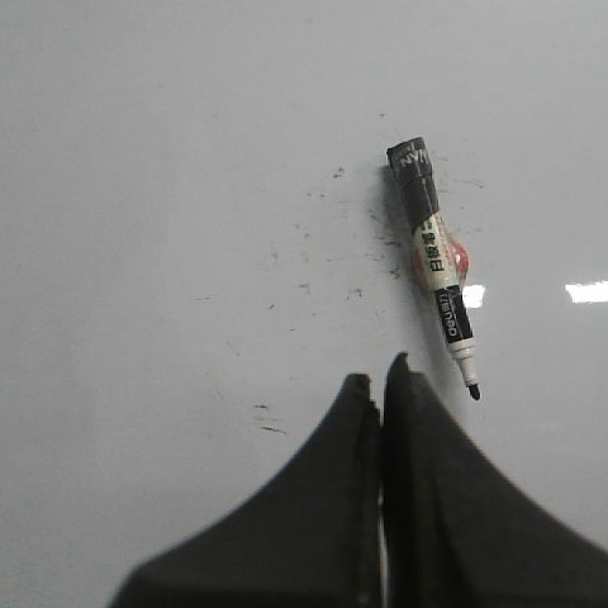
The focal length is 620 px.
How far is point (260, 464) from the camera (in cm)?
34.0
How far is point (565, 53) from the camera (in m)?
0.36
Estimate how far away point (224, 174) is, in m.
0.35
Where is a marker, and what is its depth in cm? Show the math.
Position in the image: (442, 259)
Edges: (405, 142), (478, 381)
Span in pixels = √((478 − 405)² + (381 − 142)²) = 250 px
Actual span ≈ 13.1 cm
Depth = focal length × actual span ÷ span in pixels = 620 × 13.1 ÷ 250 = 32.5 cm
